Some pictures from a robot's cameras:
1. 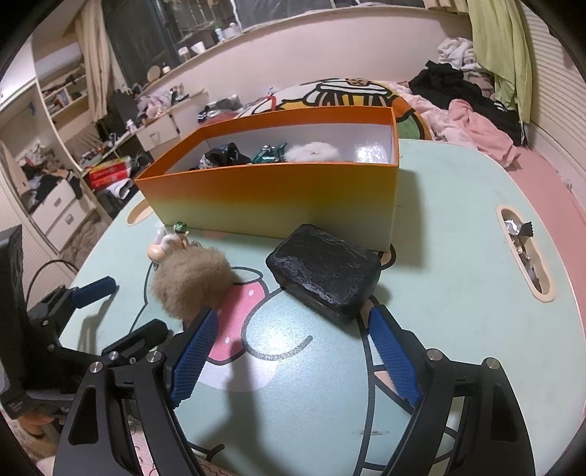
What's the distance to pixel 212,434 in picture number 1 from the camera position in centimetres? 9.0
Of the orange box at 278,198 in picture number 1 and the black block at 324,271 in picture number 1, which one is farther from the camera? orange box
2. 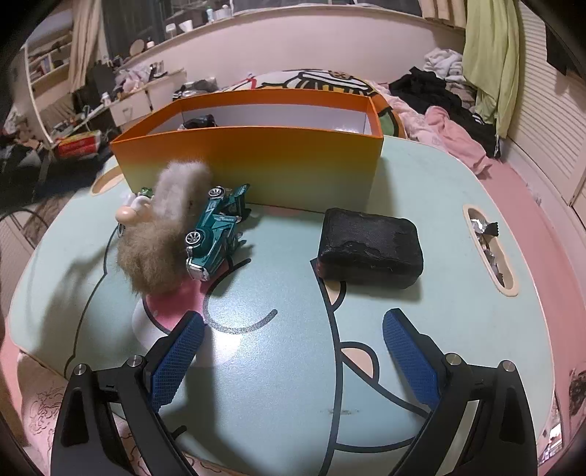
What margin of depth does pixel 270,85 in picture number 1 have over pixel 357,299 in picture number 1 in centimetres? 107.0
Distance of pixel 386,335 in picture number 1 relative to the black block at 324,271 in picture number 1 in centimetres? 4.7
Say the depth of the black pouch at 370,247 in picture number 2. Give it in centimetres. 11.5
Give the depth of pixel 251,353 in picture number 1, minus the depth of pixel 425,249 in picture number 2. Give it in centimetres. -2.5
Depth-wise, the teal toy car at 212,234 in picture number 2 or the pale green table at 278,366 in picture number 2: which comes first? pale green table
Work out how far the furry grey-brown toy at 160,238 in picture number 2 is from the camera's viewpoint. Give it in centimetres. 11.6
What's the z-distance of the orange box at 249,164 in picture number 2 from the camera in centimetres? 14.5
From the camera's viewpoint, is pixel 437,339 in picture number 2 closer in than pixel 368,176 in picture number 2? yes
